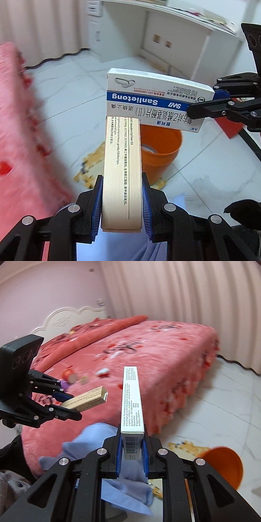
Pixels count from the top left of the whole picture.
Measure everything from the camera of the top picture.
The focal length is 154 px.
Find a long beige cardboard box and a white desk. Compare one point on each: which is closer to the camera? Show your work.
Long beige cardboard box: pixel (123, 171), depth ≈ 9.7 cm
White desk: pixel (159, 29), depth ≈ 125.9 cm
Compare the depths: 9.7 < 125.9
Closer: long beige cardboard box
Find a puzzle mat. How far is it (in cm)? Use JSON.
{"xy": [89, 169], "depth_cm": 74.0}
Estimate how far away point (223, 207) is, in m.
0.718
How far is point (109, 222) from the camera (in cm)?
8.3
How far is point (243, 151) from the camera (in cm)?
95.0
